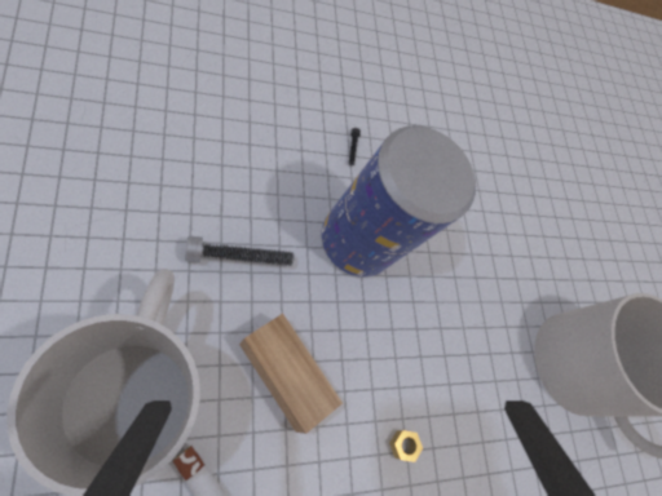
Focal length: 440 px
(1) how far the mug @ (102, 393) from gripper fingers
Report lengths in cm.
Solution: 20.6 cm
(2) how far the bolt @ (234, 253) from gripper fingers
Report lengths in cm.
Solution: 20.8 cm
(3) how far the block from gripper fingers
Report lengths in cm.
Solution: 16.6 cm
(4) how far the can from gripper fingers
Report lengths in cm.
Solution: 14.6 cm
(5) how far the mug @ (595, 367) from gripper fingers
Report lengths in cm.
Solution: 28.5 cm
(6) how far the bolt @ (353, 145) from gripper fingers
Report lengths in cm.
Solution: 29.9 cm
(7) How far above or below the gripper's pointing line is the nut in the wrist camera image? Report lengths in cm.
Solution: Down 15.9 cm
